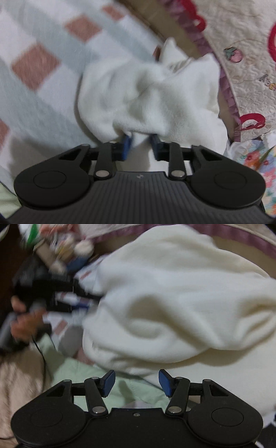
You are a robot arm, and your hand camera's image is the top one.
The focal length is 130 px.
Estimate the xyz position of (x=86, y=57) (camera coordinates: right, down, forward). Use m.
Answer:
(-0.094, -0.088, 0.204)

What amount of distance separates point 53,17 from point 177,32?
0.383 meters

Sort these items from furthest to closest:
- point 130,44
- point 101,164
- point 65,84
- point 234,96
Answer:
point 234,96
point 130,44
point 65,84
point 101,164

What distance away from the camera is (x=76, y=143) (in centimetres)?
16.3

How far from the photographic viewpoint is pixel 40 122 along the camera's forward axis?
0.135 meters

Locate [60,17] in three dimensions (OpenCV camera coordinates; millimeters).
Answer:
(-159, -180, 177)

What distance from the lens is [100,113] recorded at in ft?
0.502

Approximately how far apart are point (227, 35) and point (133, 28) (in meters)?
0.311

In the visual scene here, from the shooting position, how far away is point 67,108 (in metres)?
0.166

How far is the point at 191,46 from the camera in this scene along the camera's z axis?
0.402m

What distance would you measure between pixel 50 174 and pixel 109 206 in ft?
0.128

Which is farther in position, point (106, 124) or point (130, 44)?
point (130, 44)

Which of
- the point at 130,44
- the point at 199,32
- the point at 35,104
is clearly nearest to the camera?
the point at 35,104

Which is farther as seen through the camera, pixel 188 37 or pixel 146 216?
pixel 188 37

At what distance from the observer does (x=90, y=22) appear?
0.223 metres

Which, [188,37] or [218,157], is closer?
[218,157]

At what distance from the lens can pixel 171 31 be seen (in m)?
0.389

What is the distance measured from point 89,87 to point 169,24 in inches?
14.69

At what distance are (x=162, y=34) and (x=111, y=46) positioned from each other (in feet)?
0.838

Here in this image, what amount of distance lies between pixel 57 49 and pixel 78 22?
0.289ft

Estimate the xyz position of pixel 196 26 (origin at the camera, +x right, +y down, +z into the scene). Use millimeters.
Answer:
(186, -262, 329)

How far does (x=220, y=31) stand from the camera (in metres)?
0.307

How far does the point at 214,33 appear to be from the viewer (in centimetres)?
32.4
